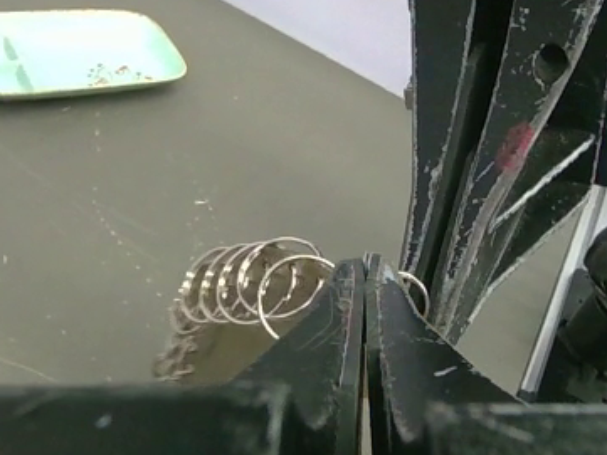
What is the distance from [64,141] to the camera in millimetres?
596

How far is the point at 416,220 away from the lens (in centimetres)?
16.6

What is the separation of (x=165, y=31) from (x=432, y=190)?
67.3 cm

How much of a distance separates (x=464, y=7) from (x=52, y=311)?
40.0cm

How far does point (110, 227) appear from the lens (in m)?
0.540

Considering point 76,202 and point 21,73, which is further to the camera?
point 21,73

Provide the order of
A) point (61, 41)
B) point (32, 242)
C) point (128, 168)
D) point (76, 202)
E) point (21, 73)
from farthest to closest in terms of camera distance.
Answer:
point (61, 41) → point (21, 73) → point (128, 168) → point (76, 202) → point (32, 242)

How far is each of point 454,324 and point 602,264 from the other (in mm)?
373

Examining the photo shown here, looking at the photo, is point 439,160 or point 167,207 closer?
point 439,160

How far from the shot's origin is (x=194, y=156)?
626mm

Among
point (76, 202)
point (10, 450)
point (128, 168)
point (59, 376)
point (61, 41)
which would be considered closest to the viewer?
point (10, 450)

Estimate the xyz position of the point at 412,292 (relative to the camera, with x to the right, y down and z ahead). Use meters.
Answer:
(0.028, 0.016, 0.164)

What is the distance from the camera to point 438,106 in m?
0.162

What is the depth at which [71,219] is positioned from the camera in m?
0.536

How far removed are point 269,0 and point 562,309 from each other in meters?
0.565

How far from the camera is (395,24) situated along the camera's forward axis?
81.1 cm

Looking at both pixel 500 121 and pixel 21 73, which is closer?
pixel 500 121

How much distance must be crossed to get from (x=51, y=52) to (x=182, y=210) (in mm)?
235

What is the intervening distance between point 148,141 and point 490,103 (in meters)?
0.501

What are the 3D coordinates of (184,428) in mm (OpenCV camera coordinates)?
(-6, 10, 34)

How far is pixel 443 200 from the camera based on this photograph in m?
0.162

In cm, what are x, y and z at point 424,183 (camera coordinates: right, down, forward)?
(3.1, -1.1, 16.4)

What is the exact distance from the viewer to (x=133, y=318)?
1.596 ft
